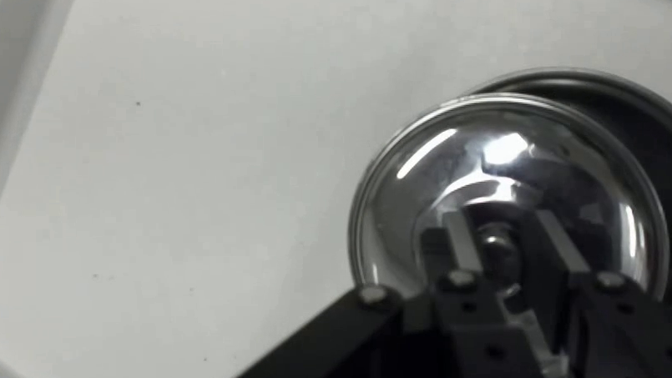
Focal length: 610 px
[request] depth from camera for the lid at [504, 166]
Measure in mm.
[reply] Maybe 174mm.
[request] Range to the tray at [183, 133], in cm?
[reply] Looks like 27.3cm.
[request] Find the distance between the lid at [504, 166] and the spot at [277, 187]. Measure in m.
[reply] I'd say 0.110m.
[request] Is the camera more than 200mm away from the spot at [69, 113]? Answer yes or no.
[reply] Yes.
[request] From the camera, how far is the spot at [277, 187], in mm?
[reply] Roughly 257mm.
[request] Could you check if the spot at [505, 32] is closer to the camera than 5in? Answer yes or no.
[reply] No.
